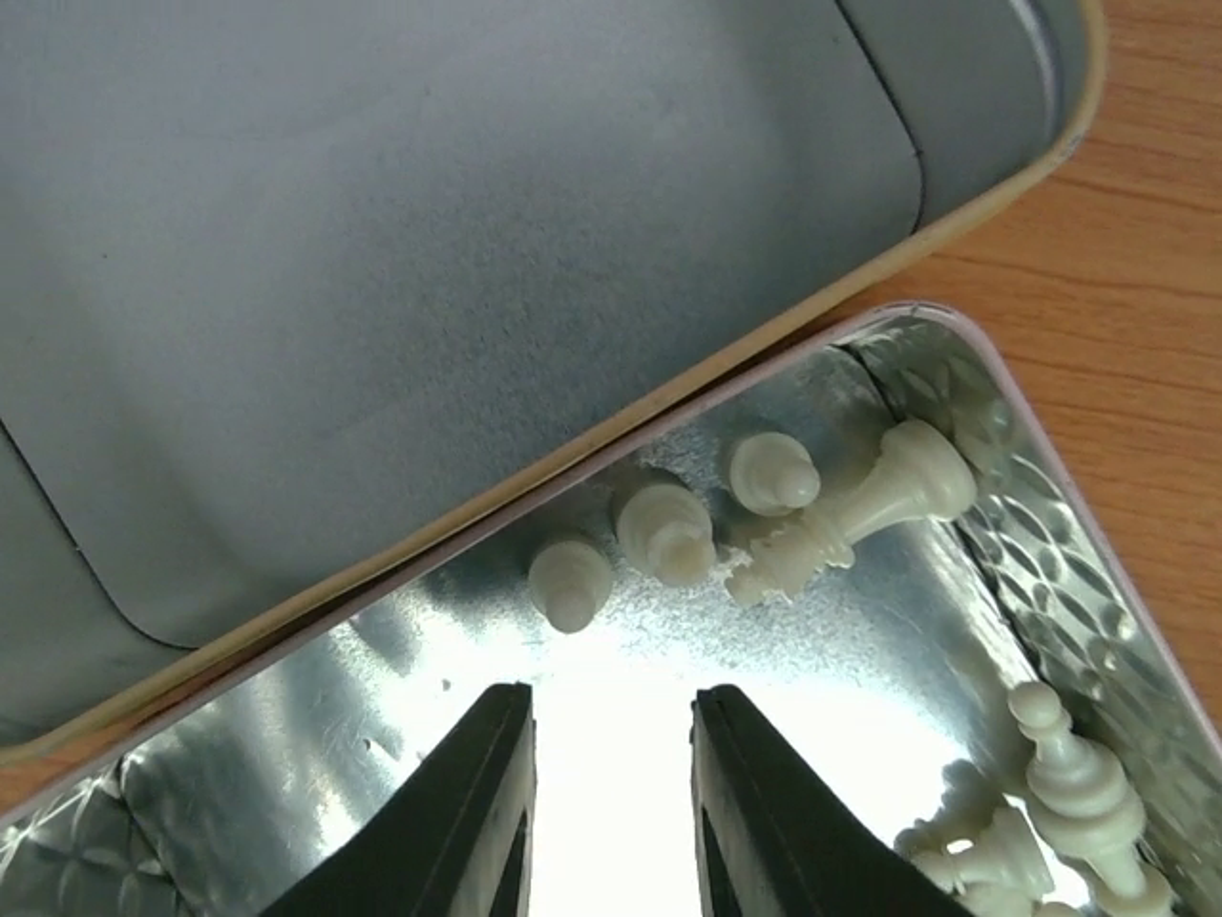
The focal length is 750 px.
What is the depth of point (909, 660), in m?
0.150
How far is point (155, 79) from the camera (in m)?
0.145
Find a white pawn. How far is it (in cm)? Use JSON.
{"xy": [774, 476], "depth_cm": 13.7}
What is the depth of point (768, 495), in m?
0.137
